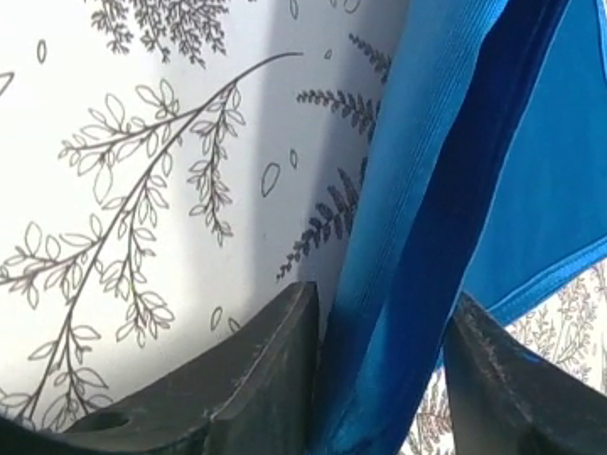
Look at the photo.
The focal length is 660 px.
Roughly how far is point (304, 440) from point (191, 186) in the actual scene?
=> The distance is about 5.9 cm.
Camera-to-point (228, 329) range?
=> Roughly 14.0 cm from the viewpoint.
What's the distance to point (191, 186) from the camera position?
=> It's 13.6 cm away.
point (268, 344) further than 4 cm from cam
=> Yes
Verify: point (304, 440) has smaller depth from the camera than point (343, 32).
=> Yes
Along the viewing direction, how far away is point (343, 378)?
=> 14.2 cm from the camera.
